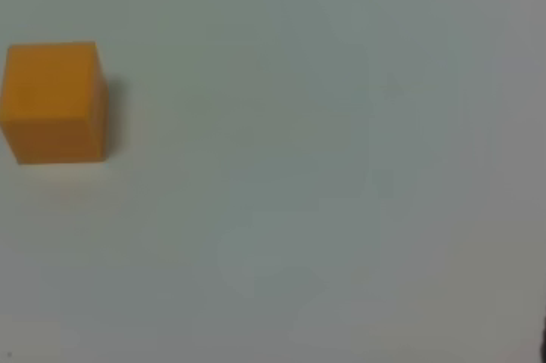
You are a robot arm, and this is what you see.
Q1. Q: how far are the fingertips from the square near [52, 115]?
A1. Around 10.7 inches to the square near [52, 115].

